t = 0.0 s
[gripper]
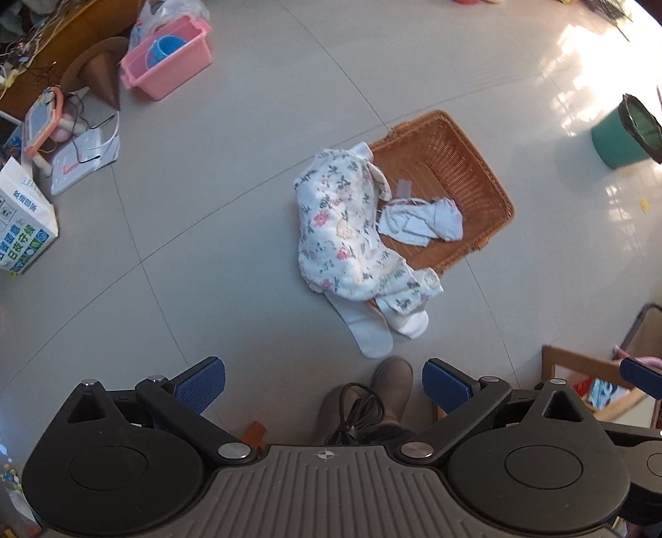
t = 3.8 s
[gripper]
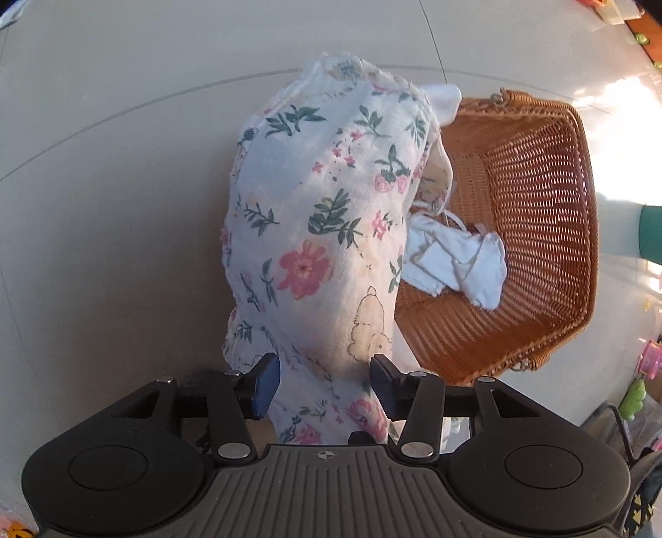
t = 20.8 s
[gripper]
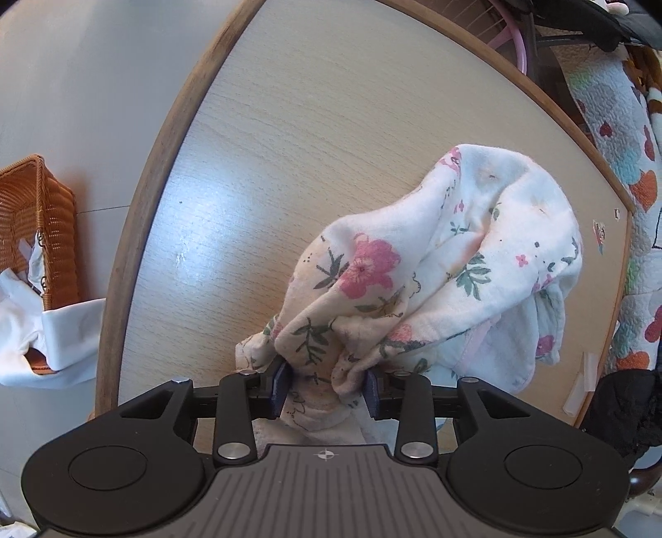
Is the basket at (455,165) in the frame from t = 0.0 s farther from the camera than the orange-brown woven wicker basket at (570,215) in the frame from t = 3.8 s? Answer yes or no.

yes

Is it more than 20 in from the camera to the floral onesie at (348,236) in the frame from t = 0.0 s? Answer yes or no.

yes

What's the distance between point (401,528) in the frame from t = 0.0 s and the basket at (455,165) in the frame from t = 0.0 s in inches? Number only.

30.6

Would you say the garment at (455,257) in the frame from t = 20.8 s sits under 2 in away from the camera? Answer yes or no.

no

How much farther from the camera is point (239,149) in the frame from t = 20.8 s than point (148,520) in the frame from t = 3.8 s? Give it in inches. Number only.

3.9

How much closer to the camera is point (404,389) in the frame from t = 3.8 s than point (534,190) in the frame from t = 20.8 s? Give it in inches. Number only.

0.9

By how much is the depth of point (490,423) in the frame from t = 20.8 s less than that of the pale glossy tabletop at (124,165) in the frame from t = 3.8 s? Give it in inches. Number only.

10.3

